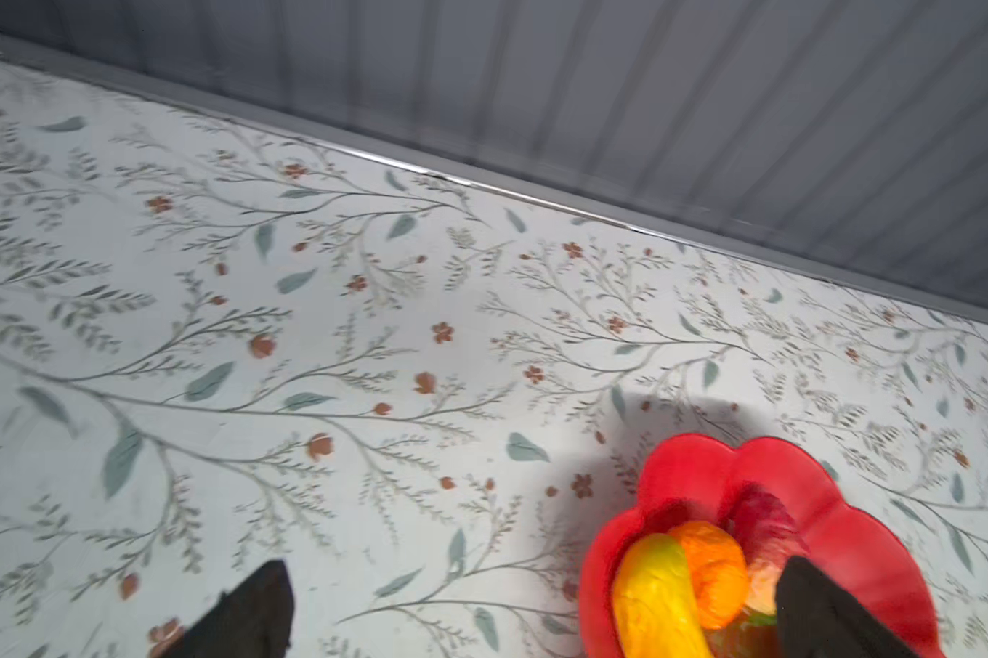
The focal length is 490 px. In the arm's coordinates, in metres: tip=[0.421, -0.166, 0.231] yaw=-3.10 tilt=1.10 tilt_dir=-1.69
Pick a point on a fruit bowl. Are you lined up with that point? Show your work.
Fruit bowl: pixel (861, 543)
Going straight down, the gripper lands at: (409, 646)
Error right in the picture ≈ 0.290 m
Error up in the picture ≈ 0.053 m
Picture right, in the arm's axes = (cos(yaw), sin(yaw)) = (cos(-3.10), sin(-3.10)) = (-0.999, -0.042)
Picture up, in the arm's axes = (-sin(yaw), cos(yaw)) = (0.042, -0.999)
Move = error right * picture right + error up * picture up = 0.290 * (-0.999, -0.042) + 0.053 * (0.042, -0.999) = (-0.287, -0.065) m
New position = tip + move = (0.421, -0.166) + (-0.287, -0.065) = (0.134, -0.231) m
Distance to move = sqrt((-0.287)^2 + (-0.065)^2) = 0.294 m
Lined up (within 0.02 m)? 0.294 >= 0.02, so no
